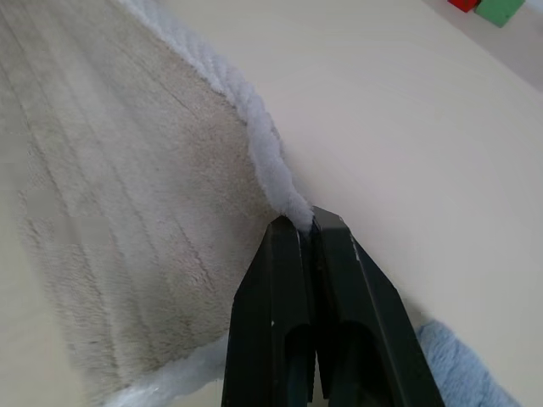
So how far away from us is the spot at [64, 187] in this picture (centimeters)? 14.4
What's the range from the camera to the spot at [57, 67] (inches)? 6.9
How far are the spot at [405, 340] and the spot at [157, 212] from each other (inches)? 3.6
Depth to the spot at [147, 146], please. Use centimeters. 13.4
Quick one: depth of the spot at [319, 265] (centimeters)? 6.8
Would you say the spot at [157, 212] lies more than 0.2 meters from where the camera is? No
